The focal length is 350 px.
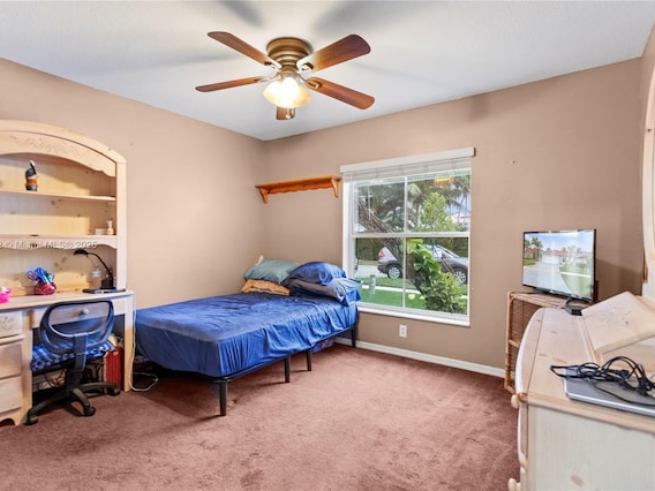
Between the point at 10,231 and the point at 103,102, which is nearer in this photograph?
the point at 10,231

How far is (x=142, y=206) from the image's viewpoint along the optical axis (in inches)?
131

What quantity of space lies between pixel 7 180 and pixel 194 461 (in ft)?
8.01

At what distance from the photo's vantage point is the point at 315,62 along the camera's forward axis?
6.84ft

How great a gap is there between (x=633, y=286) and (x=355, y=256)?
2.47 metres

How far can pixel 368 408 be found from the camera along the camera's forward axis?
2507 millimetres

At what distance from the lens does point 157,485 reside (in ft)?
5.52

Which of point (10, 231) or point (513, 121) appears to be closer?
point (10, 231)

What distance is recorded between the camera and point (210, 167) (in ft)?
13.1

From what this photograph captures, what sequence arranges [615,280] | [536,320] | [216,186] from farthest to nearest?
[216,186], [615,280], [536,320]

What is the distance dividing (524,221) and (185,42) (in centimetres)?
297

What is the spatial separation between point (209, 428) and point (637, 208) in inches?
132

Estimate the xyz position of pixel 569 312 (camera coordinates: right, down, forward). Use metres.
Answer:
(1.38, 0.39, 2.02)

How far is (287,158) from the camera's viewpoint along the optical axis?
4.51 metres

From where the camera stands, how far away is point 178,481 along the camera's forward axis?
1719mm

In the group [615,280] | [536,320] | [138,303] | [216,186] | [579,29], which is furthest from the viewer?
[216,186]

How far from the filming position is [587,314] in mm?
1773

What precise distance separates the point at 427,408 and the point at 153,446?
1.81 metres

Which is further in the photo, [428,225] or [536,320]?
[428,225]

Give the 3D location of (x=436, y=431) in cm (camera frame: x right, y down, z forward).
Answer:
(69, 118, 221)

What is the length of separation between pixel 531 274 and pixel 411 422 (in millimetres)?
1496

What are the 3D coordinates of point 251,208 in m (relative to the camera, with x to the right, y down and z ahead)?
(-1.00, -0.50, 4.56)

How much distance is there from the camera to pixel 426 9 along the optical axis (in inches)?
78.7
